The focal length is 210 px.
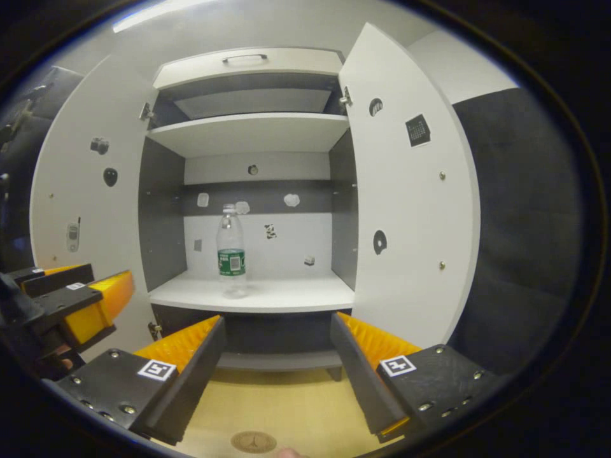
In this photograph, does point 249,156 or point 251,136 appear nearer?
point 251,136

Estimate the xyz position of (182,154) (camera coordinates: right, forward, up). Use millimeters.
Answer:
(-368, 503, 266)

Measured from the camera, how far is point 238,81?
0.378m

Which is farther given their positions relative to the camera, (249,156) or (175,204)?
(249,156)

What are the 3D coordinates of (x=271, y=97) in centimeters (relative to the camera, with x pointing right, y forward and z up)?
(-8.6, 50.2, 46.5)

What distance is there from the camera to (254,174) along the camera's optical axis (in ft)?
1.944

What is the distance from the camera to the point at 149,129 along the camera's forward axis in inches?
11.92

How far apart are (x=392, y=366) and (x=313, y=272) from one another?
553 mm

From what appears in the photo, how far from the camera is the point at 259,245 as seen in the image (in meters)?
0.592

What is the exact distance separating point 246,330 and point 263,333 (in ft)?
0.180

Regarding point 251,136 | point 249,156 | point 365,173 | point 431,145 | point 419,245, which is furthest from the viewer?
point 249,156

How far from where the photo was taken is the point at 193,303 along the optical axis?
331 mm

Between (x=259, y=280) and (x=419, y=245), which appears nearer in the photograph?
(x=419, y=245)

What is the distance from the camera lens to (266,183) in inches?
23.63

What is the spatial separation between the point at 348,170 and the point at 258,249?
359mm

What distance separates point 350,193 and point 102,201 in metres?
0.509

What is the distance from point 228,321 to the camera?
557 mm

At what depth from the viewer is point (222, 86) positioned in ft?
1.265

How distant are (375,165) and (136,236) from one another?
0.463 metres

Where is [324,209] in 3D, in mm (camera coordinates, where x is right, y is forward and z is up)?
(62, 636, 69)

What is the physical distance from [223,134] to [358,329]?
20.43 inches

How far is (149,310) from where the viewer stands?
0.298 m

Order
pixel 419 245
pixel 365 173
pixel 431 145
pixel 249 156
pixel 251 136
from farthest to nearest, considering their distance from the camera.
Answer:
1. pixel 249 156
2. pixel 251 136
3. pixel 365 173
4. pixel 419 245
5. pixel 431 145
